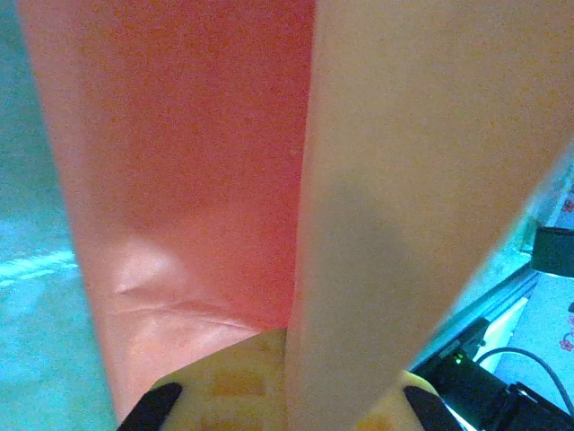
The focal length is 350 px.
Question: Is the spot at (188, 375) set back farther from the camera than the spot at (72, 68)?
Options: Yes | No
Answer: No

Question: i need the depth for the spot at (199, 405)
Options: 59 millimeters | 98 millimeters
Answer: 59 millimeters

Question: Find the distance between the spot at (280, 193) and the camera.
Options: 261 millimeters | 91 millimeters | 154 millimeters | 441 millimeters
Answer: 154 millimeters

